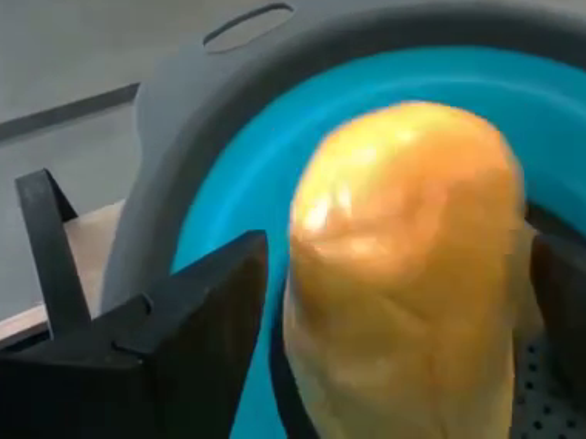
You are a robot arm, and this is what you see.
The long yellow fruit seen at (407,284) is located 0.5 in from the end effector's fingertips.
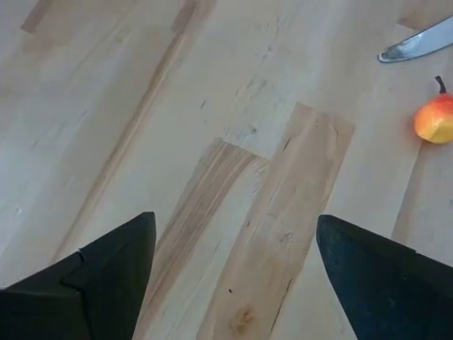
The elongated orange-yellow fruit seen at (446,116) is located 6.3 in from the end effector's fingertips.
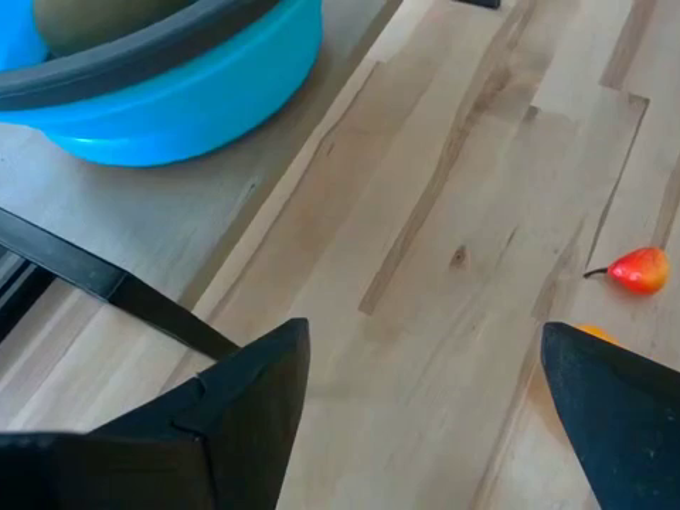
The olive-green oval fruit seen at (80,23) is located 7.7 in from the end effector's fingertips.
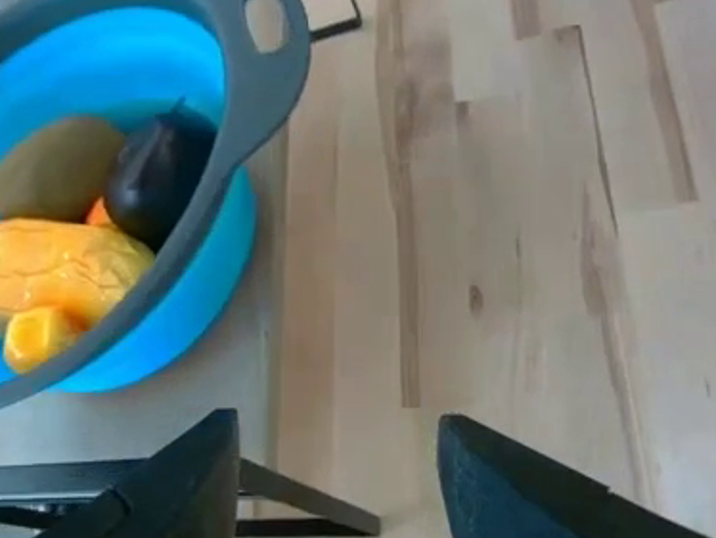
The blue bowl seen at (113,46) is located 9.4 in from the end effector's fingertips.
